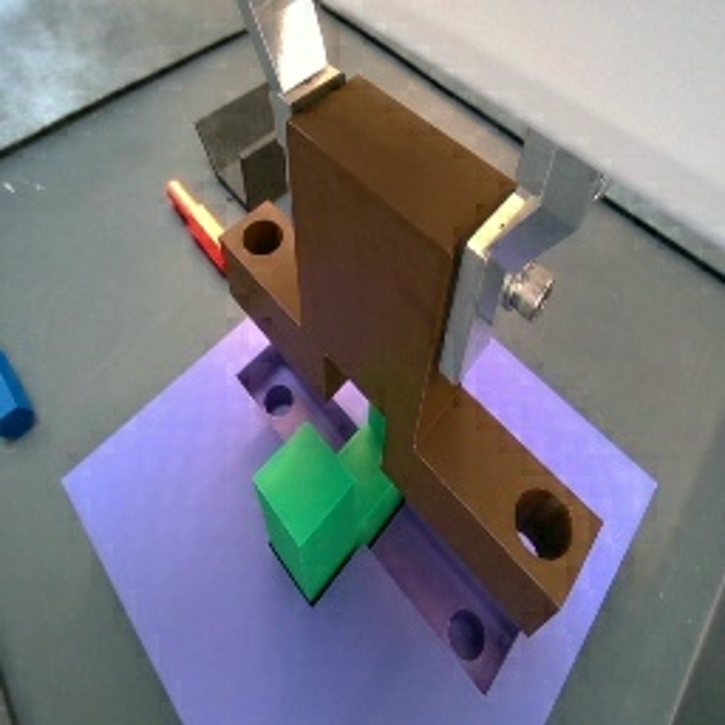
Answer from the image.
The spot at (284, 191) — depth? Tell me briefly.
The spot at (284, 191) sits 42.9 cm from the camera.
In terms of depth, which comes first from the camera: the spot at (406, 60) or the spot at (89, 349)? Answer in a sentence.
Between the spot at (89, 349) and the spot at (406, 60), the nearer to the camera turns out to be the spot at (89, 349).
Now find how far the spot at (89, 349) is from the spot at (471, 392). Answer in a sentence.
In the real scene, the spot at (471, 392) and the spot at (89, 349) are separated by 29.0 cm, point to point.
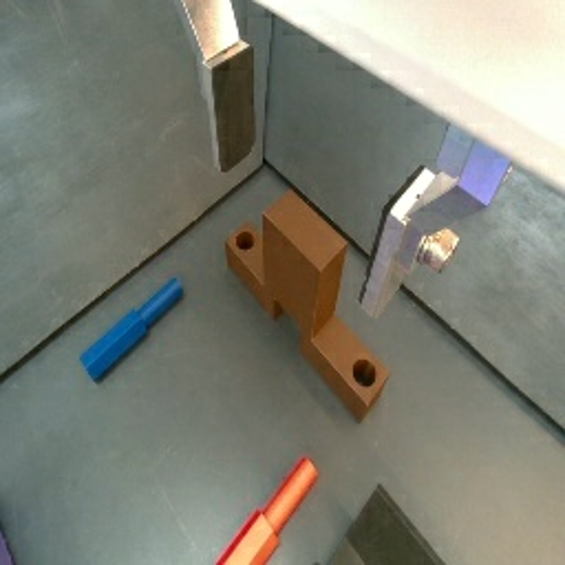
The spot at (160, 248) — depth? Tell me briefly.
The spot at (160, 248) sits 37.7 cm from the camera.
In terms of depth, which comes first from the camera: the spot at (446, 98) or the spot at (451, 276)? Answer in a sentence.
Between the spot at (451, 276) and the spot at (446, 98), the nearer to the camera turns out to be the spot at (446, 98).
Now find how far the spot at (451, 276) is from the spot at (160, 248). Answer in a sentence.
In the real scene, the spot at (160, 248) and the spot at (451, 276) are separated by 29.9 cm, point to point.
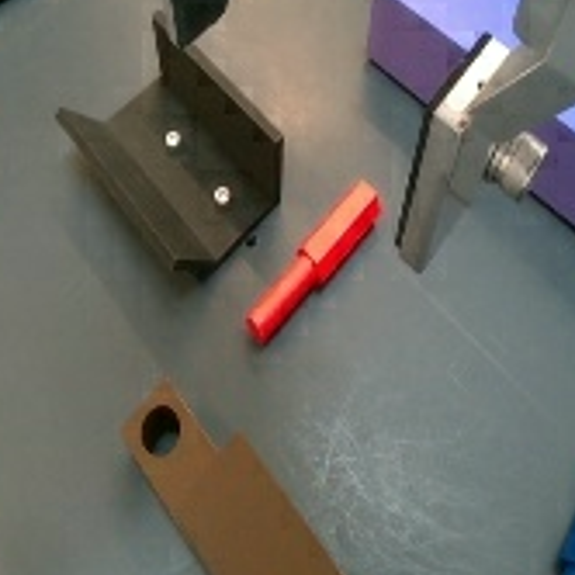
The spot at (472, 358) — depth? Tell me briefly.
The spot at (472, 358) sits 32.0 cm from the camera.
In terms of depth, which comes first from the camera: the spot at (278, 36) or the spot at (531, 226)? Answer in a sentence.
Between the spot at (531, 226) and the spot at (278, 36), the nearer to the camera turns out to be the spot at (531, 226).
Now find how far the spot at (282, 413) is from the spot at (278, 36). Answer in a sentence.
In the real scene, the spot at (278, 36) and the spot at (282, 413) are separated by 22.8 cm, point to point.
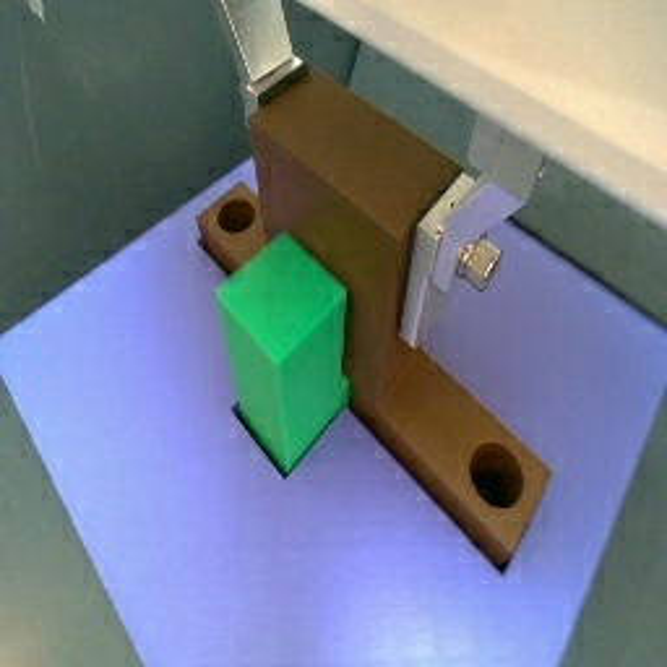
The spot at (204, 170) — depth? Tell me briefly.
The spot at (204, 170) sits 31.5 cm from the camera.
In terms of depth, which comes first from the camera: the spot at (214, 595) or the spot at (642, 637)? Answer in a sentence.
Between the spot at (642, 637) and the spot at (214, 595), the nearer to the camera turns out to be the spot at (214, 595).
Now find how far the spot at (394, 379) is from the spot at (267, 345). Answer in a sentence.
In the real scene, the spot at (267, 345) and the spot at (394, 379) are separated by 6.4 cm, point to point.
